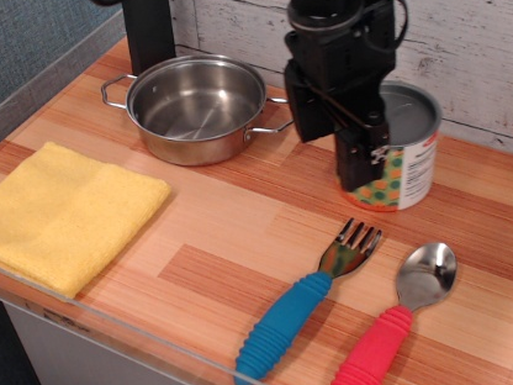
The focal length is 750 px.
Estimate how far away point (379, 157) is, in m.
0.410
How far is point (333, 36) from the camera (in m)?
0.389
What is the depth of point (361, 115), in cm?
39.7
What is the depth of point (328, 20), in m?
0.380
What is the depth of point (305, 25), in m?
0.380
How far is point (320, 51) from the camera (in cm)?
39.3
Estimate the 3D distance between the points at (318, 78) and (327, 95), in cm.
1.1
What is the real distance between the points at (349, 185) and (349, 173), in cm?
1.3
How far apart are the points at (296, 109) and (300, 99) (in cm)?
0.7
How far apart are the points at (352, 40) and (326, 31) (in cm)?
2.2
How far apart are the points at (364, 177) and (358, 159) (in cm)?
2.8
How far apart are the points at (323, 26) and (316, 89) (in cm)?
4.8
